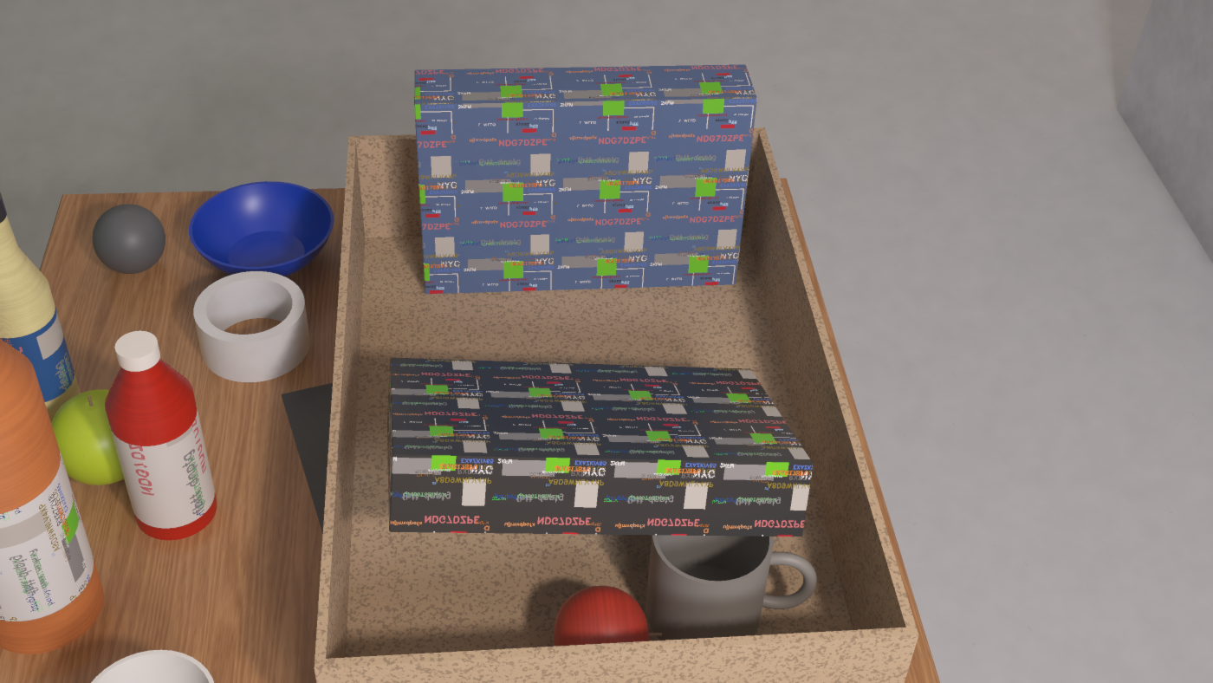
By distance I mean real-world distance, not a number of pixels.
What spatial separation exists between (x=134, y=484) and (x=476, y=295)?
0.39 metres

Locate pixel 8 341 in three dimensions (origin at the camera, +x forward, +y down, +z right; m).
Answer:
(1.163, 0.000, -0.479)

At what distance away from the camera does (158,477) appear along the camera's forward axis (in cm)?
111.2

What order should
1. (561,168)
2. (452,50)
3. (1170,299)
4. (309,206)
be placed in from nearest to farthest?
(561,168), (309,206), (1170,299), (452,50)

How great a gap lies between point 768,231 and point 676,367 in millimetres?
259

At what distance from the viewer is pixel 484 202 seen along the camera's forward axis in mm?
1326

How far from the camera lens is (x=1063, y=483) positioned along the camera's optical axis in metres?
2.21

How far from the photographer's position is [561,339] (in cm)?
135.1

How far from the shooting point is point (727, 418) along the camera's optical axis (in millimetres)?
1085

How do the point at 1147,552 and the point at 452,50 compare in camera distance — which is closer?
the point at 1147,552

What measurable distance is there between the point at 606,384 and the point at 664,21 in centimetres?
217.8

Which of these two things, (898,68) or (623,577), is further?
(898,68)

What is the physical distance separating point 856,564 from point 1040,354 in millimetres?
1431

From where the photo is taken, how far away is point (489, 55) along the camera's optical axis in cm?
304.3

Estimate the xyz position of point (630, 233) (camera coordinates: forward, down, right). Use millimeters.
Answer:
(1364, -101, 22)

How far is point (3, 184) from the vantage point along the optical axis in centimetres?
265.5

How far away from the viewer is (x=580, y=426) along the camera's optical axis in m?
1.05

